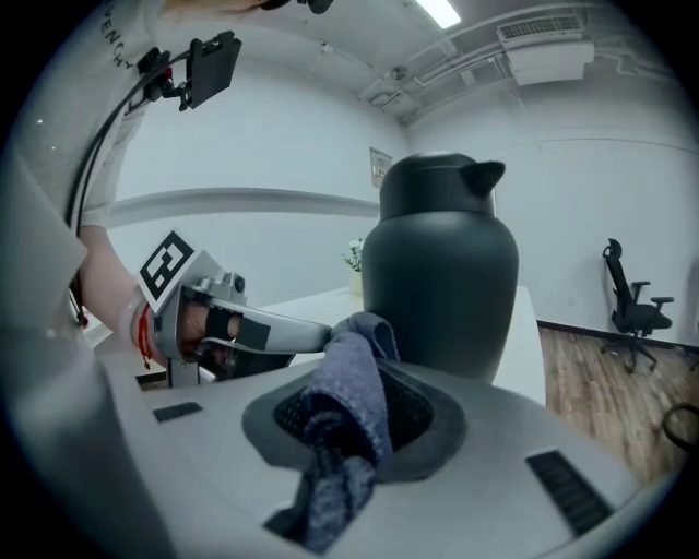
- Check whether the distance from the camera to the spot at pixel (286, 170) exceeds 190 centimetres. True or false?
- false
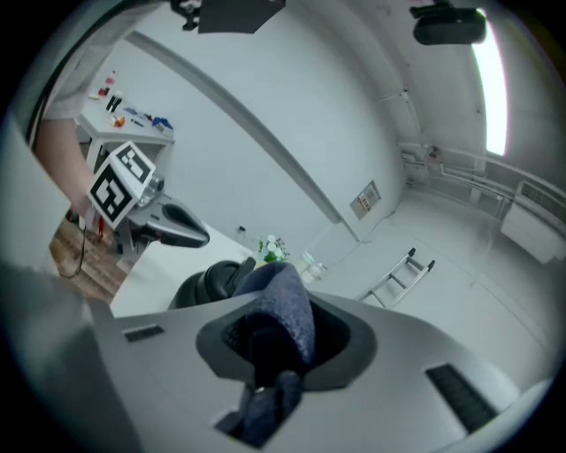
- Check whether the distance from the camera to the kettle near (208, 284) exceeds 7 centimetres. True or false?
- true
